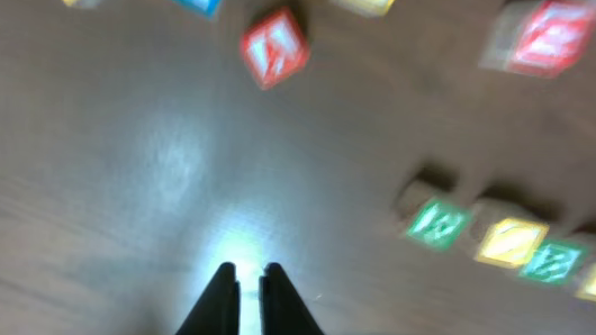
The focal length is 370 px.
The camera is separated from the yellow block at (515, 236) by 0.235 m.
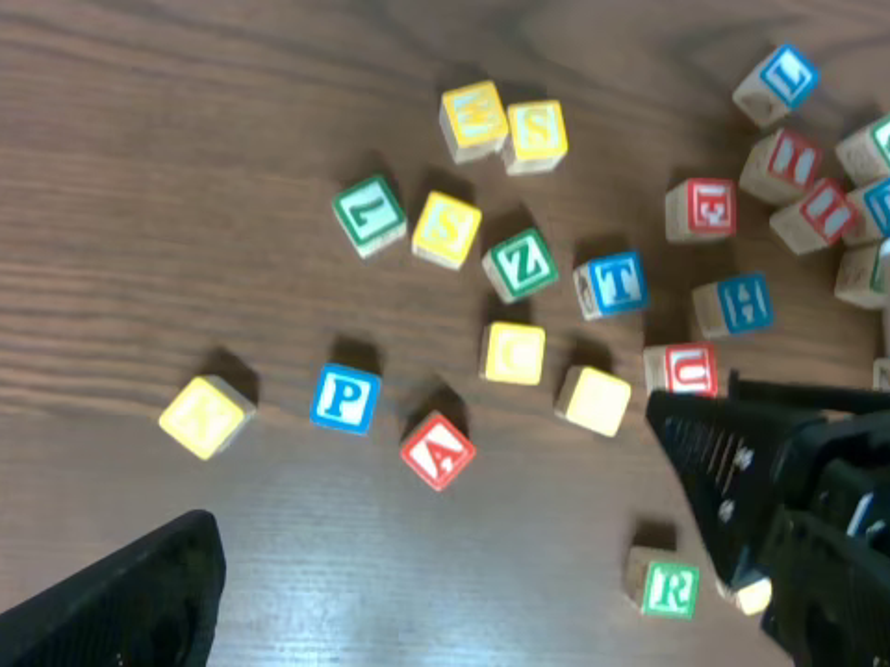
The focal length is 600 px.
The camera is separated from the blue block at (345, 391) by 0.312 m.
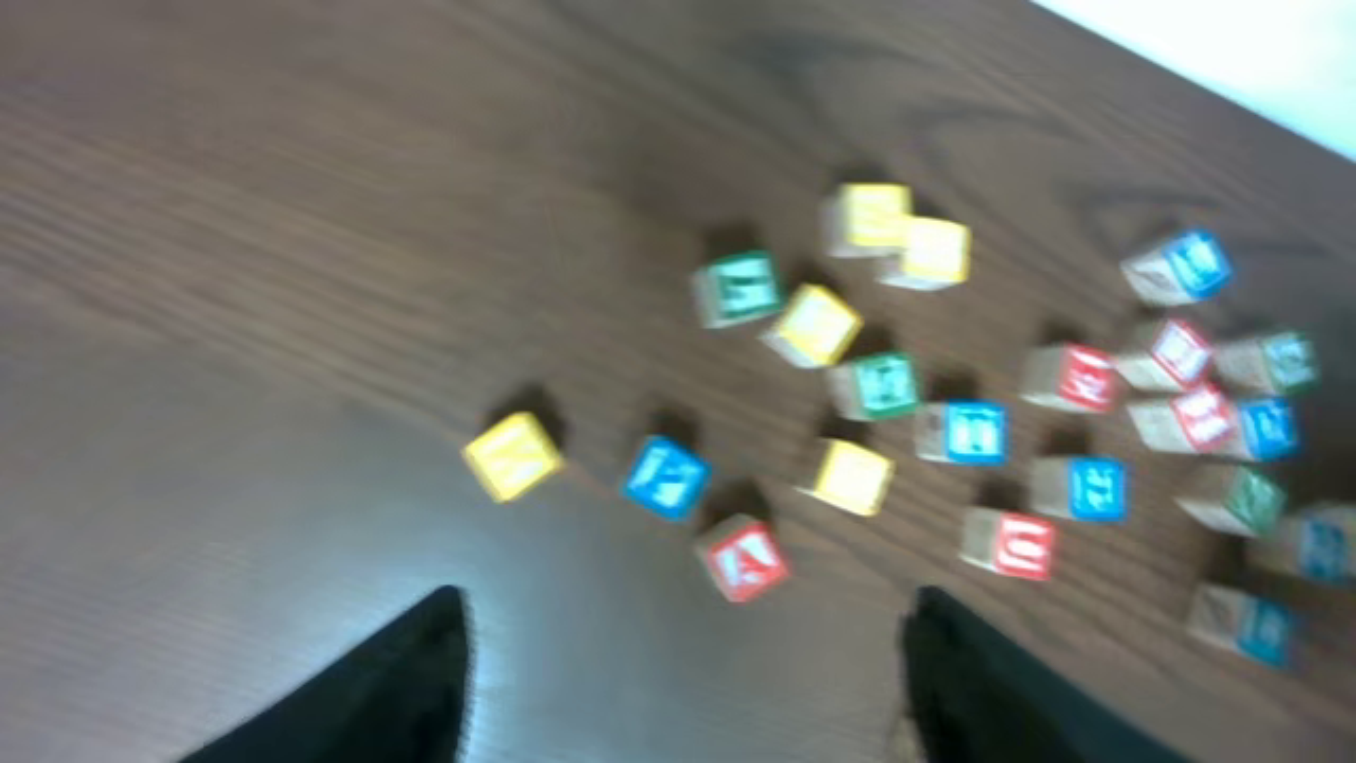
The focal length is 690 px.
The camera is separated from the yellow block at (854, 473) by 0.340 m.
